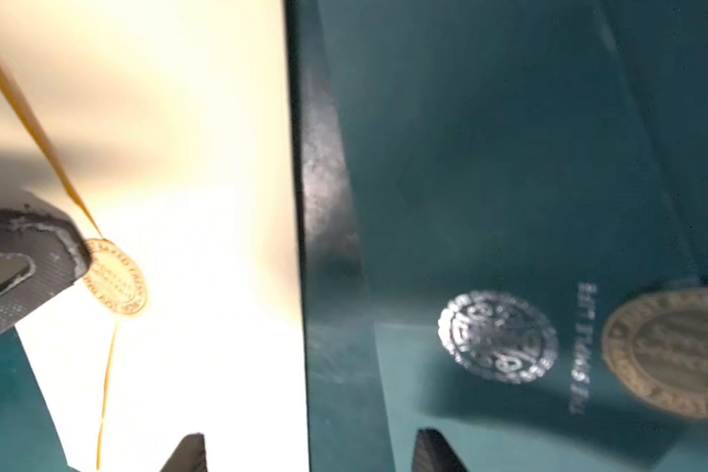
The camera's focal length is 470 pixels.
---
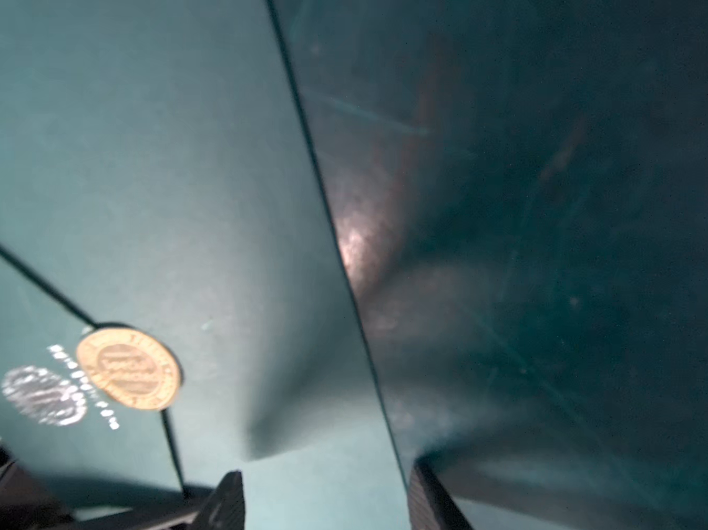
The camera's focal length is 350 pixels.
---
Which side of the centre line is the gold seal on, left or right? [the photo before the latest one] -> left
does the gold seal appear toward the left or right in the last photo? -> left
